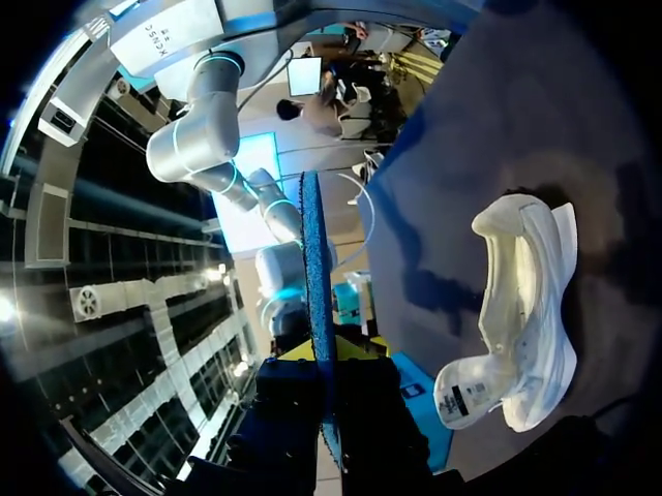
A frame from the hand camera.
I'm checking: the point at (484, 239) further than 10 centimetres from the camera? yes
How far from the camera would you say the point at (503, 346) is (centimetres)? 15.7 centimetres
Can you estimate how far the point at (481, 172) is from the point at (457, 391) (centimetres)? 29.1 centimetres
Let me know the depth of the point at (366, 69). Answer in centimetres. 164.9 centimetres
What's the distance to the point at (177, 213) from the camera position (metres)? 4.489 metres
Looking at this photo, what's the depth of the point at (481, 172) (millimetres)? 251 millimetres
